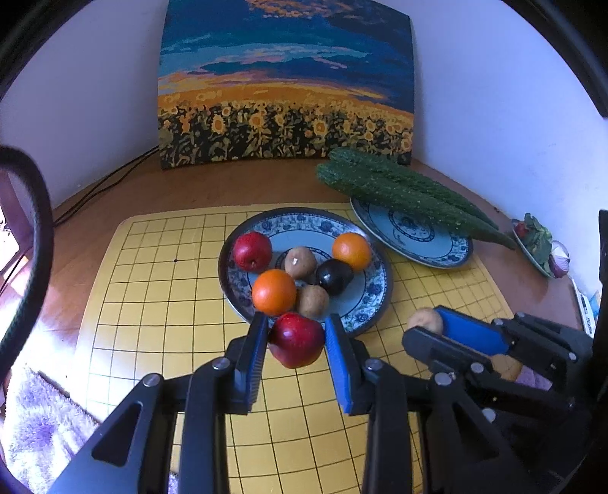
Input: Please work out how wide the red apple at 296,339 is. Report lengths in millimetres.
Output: Approximately 29 mm
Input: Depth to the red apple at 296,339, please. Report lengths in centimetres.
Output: Approximately 11.1 cm
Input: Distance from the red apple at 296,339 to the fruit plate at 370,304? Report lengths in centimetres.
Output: Approximately 9.2 cm
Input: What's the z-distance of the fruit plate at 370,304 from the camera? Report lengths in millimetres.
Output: Approximately 179 mm
